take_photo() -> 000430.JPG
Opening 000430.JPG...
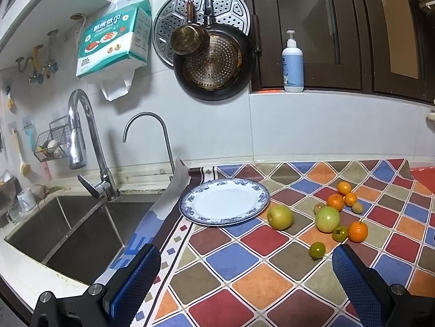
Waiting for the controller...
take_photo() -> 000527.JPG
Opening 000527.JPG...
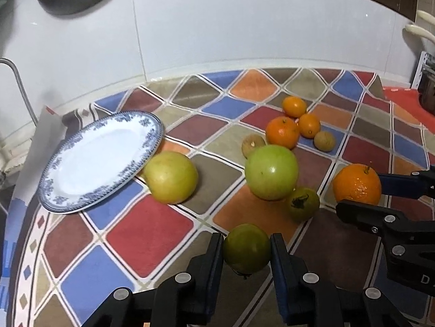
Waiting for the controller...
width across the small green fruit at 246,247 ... 2.6 centimeters.
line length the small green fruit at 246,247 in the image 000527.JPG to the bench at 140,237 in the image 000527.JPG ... 11.6 centimeters.
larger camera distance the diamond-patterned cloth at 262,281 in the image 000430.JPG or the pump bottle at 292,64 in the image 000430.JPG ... The pump bottle.
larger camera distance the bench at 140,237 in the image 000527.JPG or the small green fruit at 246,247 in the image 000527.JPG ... The bench.
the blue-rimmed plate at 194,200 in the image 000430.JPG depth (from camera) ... 51.7 centimeters.
